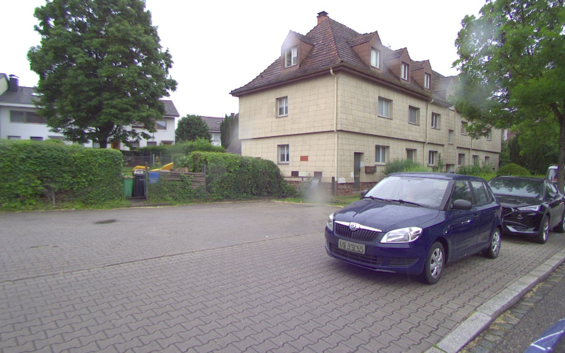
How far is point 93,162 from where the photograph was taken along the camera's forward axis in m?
11.3

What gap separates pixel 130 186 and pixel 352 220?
10839 mm

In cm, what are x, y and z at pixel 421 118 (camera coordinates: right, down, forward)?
(921, -373, 2269)

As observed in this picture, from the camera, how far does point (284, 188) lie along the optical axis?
57.2 ft

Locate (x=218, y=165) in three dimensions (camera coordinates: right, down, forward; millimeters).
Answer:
(-2884, -461, 14978)

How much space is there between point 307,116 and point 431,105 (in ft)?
35.2

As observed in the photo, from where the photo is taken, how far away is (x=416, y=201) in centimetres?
521

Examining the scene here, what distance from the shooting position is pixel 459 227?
4.90 m

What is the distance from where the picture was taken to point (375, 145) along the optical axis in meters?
18.9

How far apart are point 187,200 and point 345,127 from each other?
8.28 meters

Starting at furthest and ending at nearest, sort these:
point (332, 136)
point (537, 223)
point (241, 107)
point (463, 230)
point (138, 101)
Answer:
point (138, 101), point (241, 107), point (332, 136), point (537, 223), point (463, 230)

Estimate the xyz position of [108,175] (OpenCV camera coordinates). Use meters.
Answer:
(-6.12, -0.01, 11.62)

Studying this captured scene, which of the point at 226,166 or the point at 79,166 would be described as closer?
the point at 79,166

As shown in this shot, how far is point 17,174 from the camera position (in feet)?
32.5

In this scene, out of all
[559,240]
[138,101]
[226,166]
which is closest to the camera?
[559,240]

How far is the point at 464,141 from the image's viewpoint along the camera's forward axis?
2847 centimetres

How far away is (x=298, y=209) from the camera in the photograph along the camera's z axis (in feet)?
41.0

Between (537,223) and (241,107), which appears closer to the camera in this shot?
(537,223)

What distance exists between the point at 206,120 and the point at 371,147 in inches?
1740

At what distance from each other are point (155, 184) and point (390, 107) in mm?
14121

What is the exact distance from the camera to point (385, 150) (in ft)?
67.3

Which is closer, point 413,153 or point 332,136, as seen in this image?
point 332,136

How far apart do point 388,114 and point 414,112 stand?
3420mm
